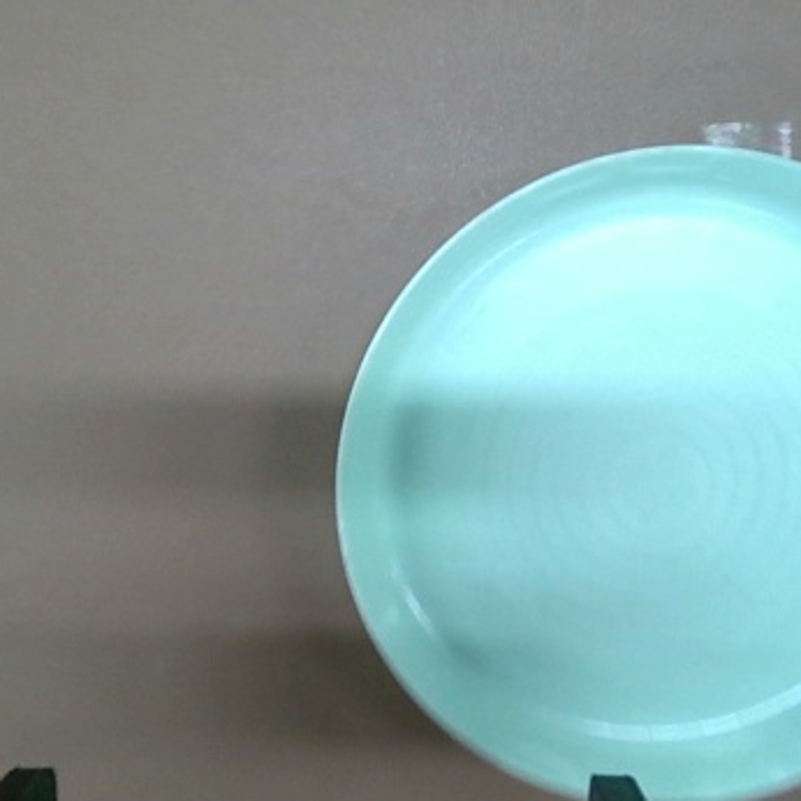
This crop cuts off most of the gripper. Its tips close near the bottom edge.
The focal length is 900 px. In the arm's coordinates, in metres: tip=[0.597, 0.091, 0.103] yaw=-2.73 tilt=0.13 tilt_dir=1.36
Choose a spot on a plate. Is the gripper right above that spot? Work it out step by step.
Plate: at (681, 480)
Spot straight below the gripper: (377, 583)
Gap right in the picture ≈ 0.092 m
Gap up in the picture ≈ 0.031 m
Picture right, in the arm's axes = (cos(yaw), sin(yaw)) = (cos(-2.73), sin(-2.73)) = (-0.916, -0.400)
Picture up, in the arm's axes = (-sin(yaw), cos(yaw)) = (0.400, -0.916)
Move = gap right * picture right + gap up * picture up = 0.092 * (-0.916, -0.400) + 0.031 * (0.400, -0.916) = (-0.072, -0.065) m
New position = tip + move = (0.597, 0.091) + (-0.072, -0.065) = (0.525, 0.026) m
Length of the move = sqrt((-0.072)^2 + (-0.065)^2) = 0.097 m
Lined up (within 0.02 m)? 0.097 >= 0.02, so no
